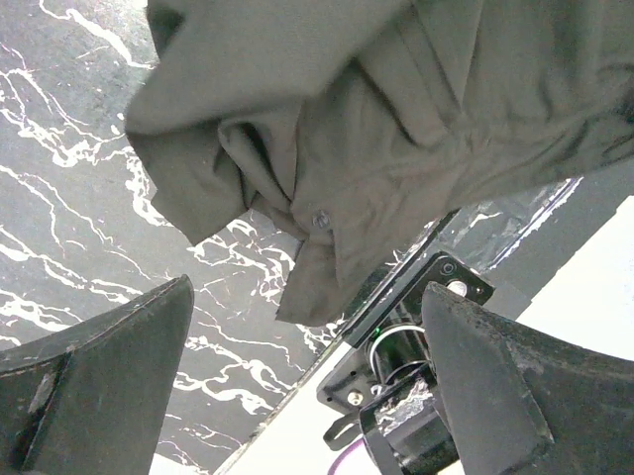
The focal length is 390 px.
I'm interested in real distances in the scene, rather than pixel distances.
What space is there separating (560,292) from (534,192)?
10.9 cm

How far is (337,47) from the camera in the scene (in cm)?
22.4

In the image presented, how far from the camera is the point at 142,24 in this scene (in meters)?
0.270

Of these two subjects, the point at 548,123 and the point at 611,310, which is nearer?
the point at 548,123

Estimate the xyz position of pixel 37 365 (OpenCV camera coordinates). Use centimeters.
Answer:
(-4.8, 2.2, 6.7)

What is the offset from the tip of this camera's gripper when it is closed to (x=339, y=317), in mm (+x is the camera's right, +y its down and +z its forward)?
(30, 54, 218)

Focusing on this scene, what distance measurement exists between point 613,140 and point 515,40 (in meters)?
0.121

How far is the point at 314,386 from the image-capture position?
397mm

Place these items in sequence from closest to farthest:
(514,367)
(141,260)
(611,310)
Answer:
1. (514,367)
2. (141,260)
3. (611,310)

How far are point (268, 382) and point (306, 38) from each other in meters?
0.314

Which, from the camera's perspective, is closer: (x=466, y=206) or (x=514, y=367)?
(x=514, y=367)

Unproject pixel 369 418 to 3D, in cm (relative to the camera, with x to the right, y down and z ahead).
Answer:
(4.1, 12.2, 26.5)

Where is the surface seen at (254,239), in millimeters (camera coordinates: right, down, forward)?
(-48, 0, 334)

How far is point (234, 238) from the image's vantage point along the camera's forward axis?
333mm

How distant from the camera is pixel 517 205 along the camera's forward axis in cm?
33.4

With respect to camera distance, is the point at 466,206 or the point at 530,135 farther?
the point at 466,206

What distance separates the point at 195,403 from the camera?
1.309 feet

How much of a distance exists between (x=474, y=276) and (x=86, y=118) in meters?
0.350

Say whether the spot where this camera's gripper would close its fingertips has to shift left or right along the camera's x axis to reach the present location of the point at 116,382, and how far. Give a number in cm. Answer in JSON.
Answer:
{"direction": "left", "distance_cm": 4.4}

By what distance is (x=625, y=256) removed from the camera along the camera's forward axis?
355 millimetres

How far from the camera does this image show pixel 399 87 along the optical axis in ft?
0.882

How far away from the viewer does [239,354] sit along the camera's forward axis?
378mm

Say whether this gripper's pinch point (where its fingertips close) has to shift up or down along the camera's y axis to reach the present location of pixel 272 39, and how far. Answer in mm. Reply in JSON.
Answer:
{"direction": "up", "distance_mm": 130}

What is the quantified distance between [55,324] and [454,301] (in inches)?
14.68

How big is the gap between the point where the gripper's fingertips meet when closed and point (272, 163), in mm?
154

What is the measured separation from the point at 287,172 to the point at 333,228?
0.056 meters

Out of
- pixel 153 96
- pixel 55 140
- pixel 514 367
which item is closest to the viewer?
pixel 514 367
